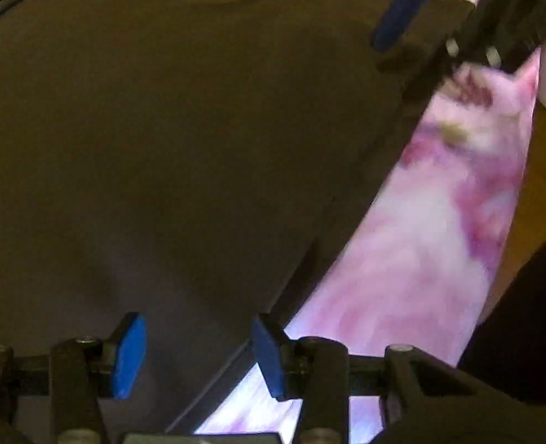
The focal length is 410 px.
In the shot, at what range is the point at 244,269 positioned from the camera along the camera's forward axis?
0.682 ft

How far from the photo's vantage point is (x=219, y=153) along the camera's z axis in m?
0.237

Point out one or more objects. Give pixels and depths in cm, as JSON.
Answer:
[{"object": "pink bed", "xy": [429, 213], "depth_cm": 22.5}, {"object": "dark garment", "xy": [109, 135], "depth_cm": 24.0}]

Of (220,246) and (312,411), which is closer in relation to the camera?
(312,411)

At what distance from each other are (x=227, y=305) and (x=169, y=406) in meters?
0.057

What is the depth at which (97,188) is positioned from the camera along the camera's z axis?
8.81 inches

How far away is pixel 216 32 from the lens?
285 mm

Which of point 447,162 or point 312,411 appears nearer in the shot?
point 312,411

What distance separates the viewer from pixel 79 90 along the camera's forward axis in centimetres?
25.9

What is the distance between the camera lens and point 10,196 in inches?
8.64

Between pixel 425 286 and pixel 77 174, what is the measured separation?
0.208 meters

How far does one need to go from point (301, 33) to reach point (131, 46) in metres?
0.127

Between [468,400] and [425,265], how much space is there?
0.479ft

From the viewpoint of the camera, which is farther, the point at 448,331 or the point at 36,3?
the point at 36,3

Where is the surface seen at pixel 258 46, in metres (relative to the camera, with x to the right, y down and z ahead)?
(-0.007, -0.126, 0.279)

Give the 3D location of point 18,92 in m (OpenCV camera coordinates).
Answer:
(-0.189, -0.102, 0.260)

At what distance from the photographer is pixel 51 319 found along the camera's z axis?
18.9 centimetres

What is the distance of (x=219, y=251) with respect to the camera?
0.211 metres
